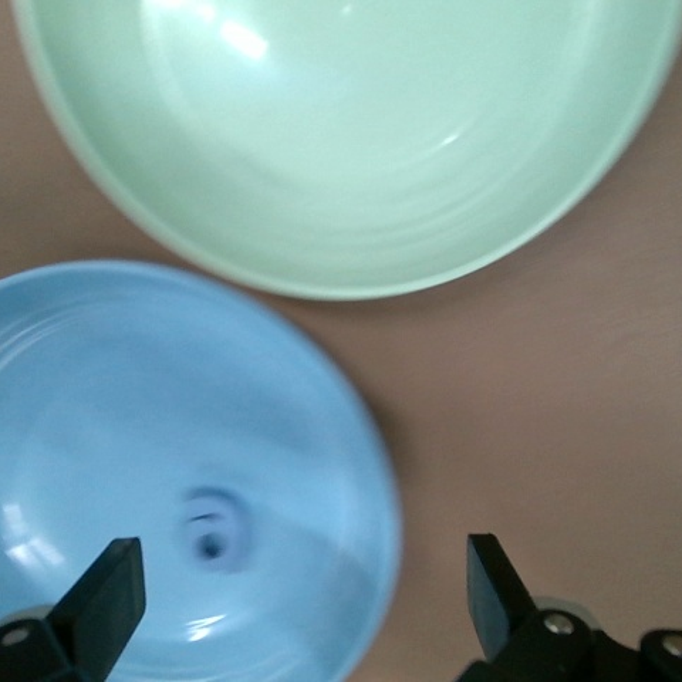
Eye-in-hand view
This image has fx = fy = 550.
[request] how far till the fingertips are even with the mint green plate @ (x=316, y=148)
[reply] 5.0 centimeters
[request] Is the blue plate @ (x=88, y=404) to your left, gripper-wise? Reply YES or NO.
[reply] YES
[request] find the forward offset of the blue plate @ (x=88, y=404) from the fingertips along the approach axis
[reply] 6.4 centimeters
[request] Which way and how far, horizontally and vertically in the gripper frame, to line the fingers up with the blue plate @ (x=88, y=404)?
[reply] 9.2 centimeters left, 2.8 centimeters up
